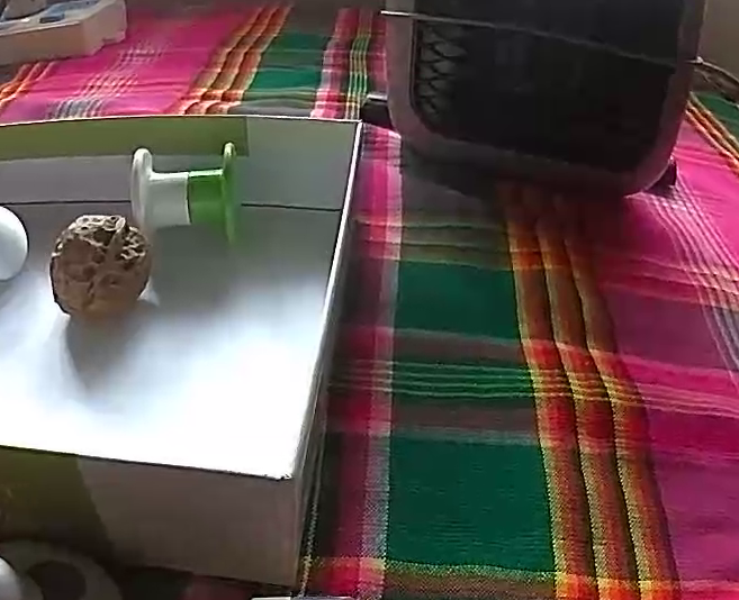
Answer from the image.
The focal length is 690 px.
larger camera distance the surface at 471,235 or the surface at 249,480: the surface at 471,235
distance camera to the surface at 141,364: 6.9 in
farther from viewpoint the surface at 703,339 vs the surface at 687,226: the surface at 687,226
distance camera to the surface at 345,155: 8.9 in
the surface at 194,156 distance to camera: 9.0 in
